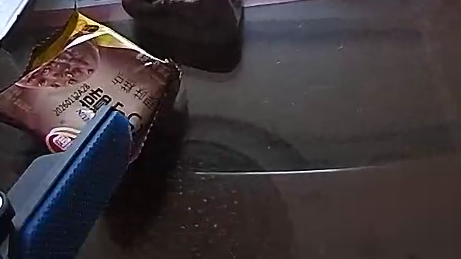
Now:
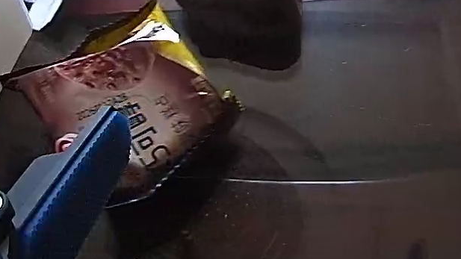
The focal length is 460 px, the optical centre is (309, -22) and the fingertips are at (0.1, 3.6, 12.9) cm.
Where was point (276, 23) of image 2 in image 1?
[215, 28]
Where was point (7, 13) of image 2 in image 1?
out of view
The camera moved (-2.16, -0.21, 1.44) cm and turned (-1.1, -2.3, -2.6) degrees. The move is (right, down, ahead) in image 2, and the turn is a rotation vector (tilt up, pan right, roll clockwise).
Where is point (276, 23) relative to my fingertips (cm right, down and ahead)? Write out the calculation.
In image 1: (215, 28)
Lens distortion: small
With the camera's turn undone = (215, 28) rotated by (1.1, 2.3, 2.6) degrees = (232, 15)
Disparity in x = 232 - 276 = -44 px
Pixels from centre = 232 - 309 = -77 px
Depth = (focal length · move right - pixels from centre · move ahead) / disparity = (460 · (-2.16) - (-77) · 1.44) / (-44) = (-993.6 - (-110.88)) / (-44) = -882.72 / (-44) = 20.1 cm
Right of the camera = (x - centre x) · depth / focal length = (276 - 309) · 20.1 / 460 = -1.4 cm
Down from the camera = (y - centre y) · depth / focal length = (23 - (-22)) · 20.1 / 460 = 2.0 cm
From the fingertips = (right, down, depth) - fingertips = (-1.4, 2.0, 20.1) - (0.1, 3.6, 12.9) = (-1.5, -1.6, 7.2) cm
Between the fingers? no
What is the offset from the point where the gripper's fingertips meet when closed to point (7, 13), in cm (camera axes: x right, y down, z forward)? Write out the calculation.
In image 1: out of view, so can't triangulate
Depth by eye ≈ 16.3 cm
Right of the camera ≈ -12.7 cm
Down from the camera ≈ 1.5 cm
From the fingertips = (right, down, depth) - fingertips = (-12.7, 1.5, 16.3) - (0.1, 3.6, 12.9) = (-12.8, -2.1, 3.4) cm
Between the fingers? no
